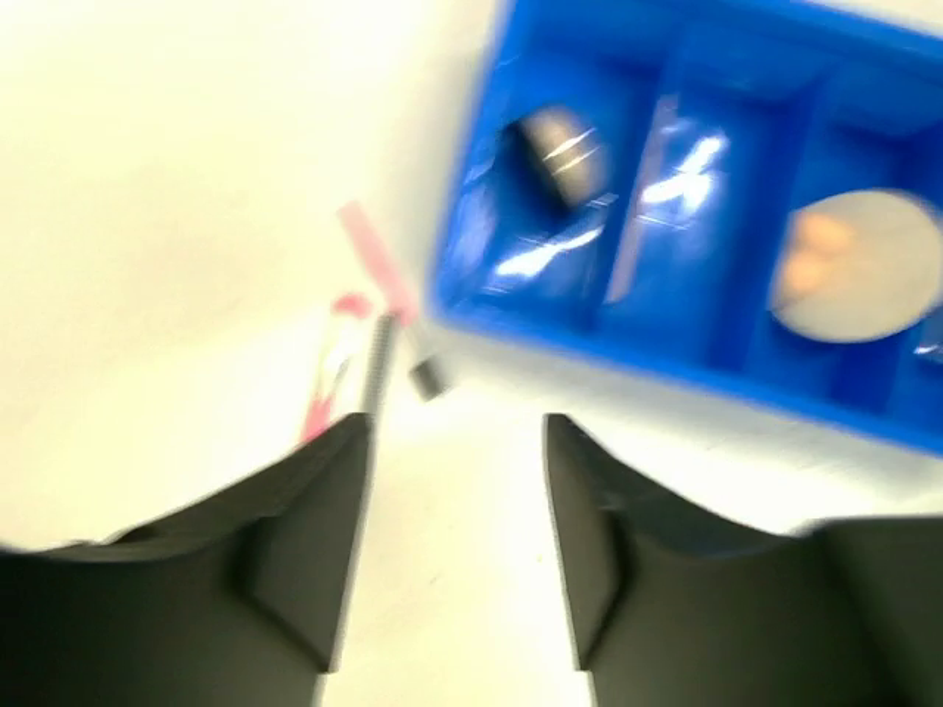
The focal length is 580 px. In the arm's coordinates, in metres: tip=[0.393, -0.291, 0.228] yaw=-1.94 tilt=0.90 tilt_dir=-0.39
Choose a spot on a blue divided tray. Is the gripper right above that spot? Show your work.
Blue divided tray: pixel (819, 102)
Spot straight below the gripper: (461, 390)
Gap right in the image: about 0.192 m
Gap up in the image: about 0.153 m
Image right, in the arm's axes = (cos(yaw), sin(yaw)) = (cos(-1.94), sin(-1.94)) = (-0.361, -0.933)
Image up, in the arm's axes = (-sin(yaw), cos(yaw)) = (0.933, -0.361)
Move = gap right * image right + gap up * image up = 0.192 * (-0.361, -0.933) + 0.153 * (0.933, -0.361) = (0.073, -0.234) m
New position = tip + move = (0.393, -0.291) + (0.073, -0.234) = (0.466, -0.525) m
Length of the move = sqrt(0.073^2 + (-0.234)^2) = 0.245 m
Lined up (within 0.02 m)? 0.245 >= 0.02, so no
